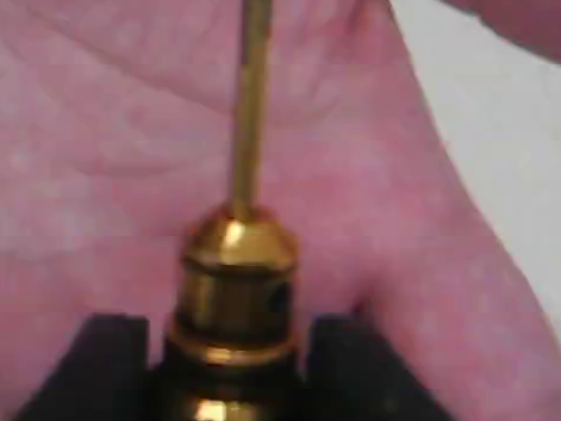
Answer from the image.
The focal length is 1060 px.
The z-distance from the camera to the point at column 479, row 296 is 13.3cm.
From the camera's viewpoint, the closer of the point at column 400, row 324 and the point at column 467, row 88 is the point at column 400, row 324.
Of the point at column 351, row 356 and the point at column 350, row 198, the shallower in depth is the point at column 351, row 356.
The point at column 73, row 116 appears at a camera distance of 13.2cm.
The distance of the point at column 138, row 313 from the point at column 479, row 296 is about 4.2cm.
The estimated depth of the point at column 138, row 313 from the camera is 12.9cm.
